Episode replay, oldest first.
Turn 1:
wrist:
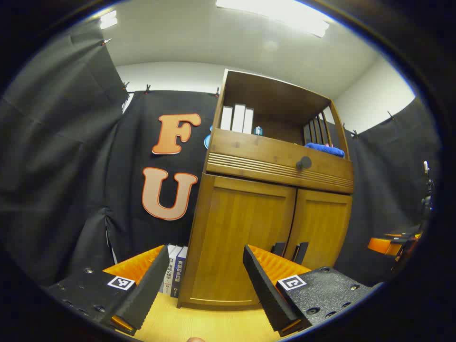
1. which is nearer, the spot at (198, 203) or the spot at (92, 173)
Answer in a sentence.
Measured from the camera, the closer of the spot at (198, 203) and the spot at (92, 173) is the spot at (198, 203).
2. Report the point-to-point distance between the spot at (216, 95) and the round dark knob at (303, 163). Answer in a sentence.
The 3D distance between the spot at (216, 95) and the round dark knob at (303, 163) comes to 856 millimeters.
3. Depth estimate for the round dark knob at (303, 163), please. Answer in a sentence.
Measured from the camera, the round dark knob at (303, 163) is 401 millimeters away.
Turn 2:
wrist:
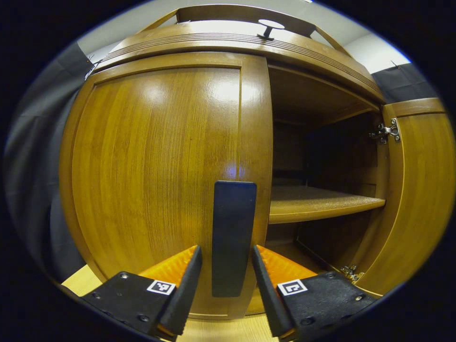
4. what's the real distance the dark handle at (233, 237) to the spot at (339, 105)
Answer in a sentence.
The dark handle at (233, 237) and the spot at (339, 105) are 340 millimeters apart.
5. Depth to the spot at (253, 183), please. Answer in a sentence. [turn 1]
The range from the camera to the spot at (253, 183) is 407 millimeters.
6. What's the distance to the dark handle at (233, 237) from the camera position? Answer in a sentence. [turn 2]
The distance from the camera to the dark handle at (233, 237) comes out to 107 millimeters.
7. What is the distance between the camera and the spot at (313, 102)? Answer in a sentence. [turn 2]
From where the picture was taken, the spot at (313, 102) is about 253 millimeters away.
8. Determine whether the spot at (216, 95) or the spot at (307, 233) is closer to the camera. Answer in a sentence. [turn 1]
Measured from the camera, the closer of the spot at (216, 95) and the spot at (307, 233) is the spot at (307, 233).
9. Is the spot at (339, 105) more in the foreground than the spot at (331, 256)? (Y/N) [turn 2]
Y.
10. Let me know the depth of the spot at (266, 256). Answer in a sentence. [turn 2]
The picture puts the spot at (266, 256) at a depth of 102 millimeters.
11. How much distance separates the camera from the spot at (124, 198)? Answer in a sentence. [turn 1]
From where the picture was taken, the spot at (124, 198) is about 728 millimeters away.
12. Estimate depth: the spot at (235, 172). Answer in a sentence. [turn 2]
The spot at (235, 172) lies at roughly 140 millimeters from the camera.
